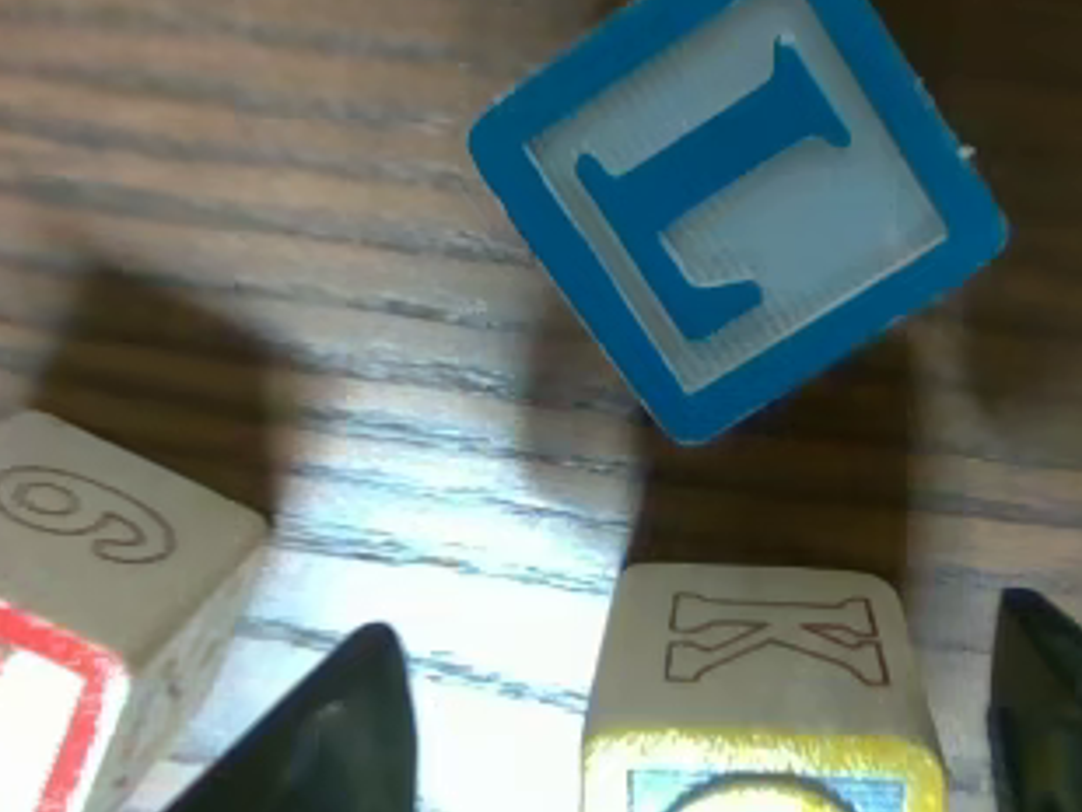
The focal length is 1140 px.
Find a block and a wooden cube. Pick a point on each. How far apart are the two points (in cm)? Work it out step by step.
Block: pixel (726, 162), depth ≈ 8.2 cm
Wooden cube: pixel (765, 775), depth ≈ 9.2 cm
Offset in the image plane ≈ 4.9 cm
Depth offset = 9.2 − 8.2 = 1.0 cm
Straight-line distance = √(offset in the image plane² + depth offset²) = √(4.9² + 1.0²) = 5.0 cm
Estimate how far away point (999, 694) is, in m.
0.095
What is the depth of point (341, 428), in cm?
12.1
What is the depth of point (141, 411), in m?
0.122
